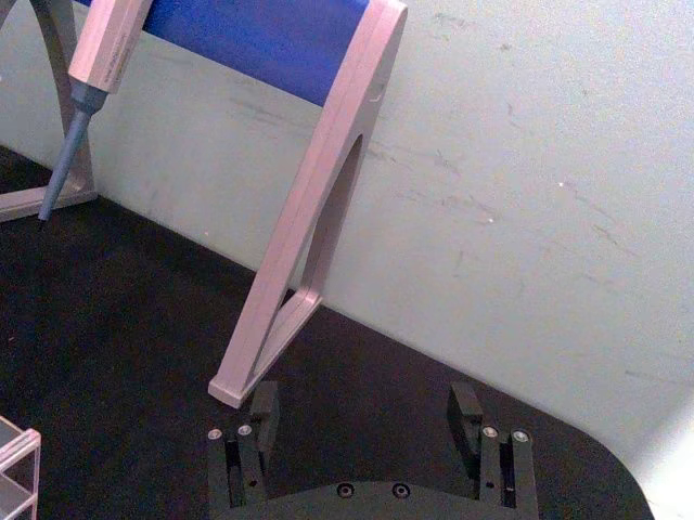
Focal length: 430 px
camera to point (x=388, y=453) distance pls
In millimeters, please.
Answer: About 307mm.
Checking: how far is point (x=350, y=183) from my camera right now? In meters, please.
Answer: About 0.331m.
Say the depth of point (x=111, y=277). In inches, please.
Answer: About 14.4in.
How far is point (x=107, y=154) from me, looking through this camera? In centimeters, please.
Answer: About 46.7cm.
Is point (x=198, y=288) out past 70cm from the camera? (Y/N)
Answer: N.
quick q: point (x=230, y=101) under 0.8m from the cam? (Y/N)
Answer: Y.
